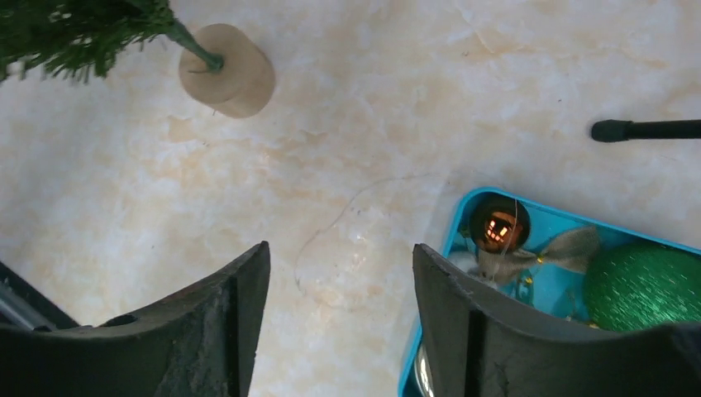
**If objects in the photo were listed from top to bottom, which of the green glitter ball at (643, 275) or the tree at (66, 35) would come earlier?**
the tree

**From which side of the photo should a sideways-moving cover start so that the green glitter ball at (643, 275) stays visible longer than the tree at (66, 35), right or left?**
left

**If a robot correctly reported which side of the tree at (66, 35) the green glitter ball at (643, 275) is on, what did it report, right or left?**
right

